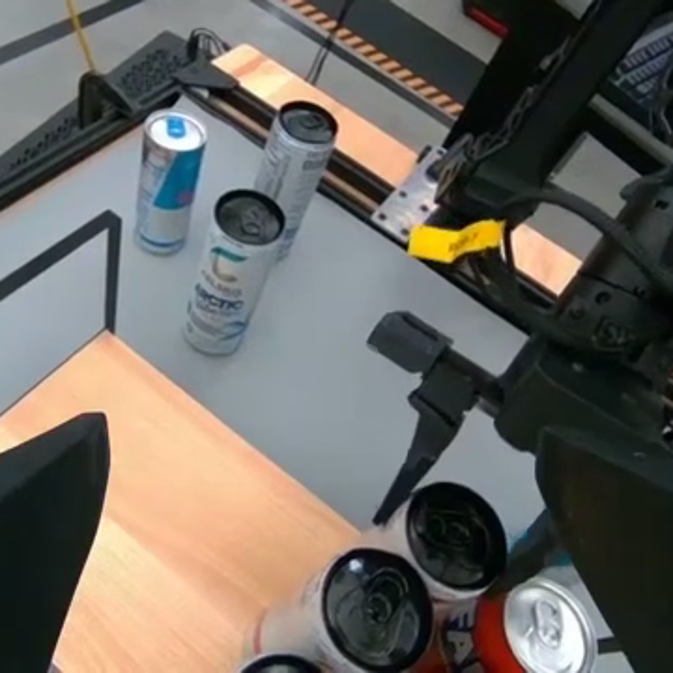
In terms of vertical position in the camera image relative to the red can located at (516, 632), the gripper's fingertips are further up.
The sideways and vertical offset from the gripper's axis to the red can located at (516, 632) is 12 centimeters to the right and 19 centimeters down.
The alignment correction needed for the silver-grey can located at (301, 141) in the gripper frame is 2 centimeters to the right and 4 centimeters up.
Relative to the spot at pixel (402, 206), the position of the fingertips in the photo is lower.
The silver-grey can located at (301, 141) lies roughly 45 centimeters from the fingertips.
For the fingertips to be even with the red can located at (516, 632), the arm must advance 15 centimeters.
